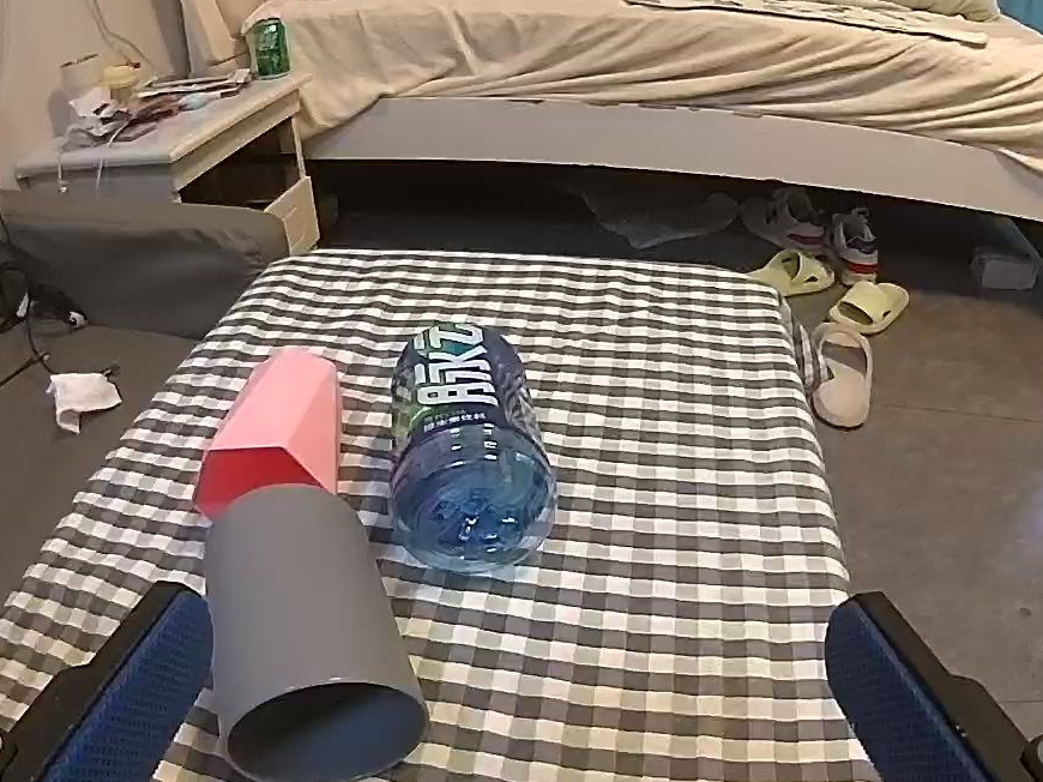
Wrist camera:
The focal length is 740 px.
Seen through the front of a slide of this image, which side holds the smooth grey cylindrical cup, left or right? Left
For a loop over y counting up from 0 in top-left-origin pixel coordinates, which is reached first, the smooth grey cylindrical cup or the bottle at (472, 483)? The bottle
